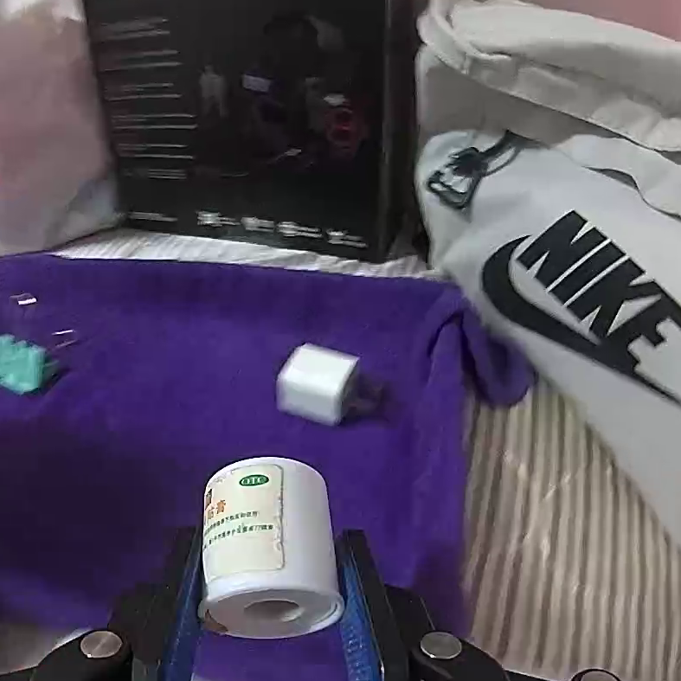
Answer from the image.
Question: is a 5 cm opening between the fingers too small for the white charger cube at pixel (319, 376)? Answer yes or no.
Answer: No.

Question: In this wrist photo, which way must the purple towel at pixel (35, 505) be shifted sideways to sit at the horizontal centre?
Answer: Right.

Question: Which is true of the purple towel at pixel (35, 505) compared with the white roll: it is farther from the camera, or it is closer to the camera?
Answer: Farther.

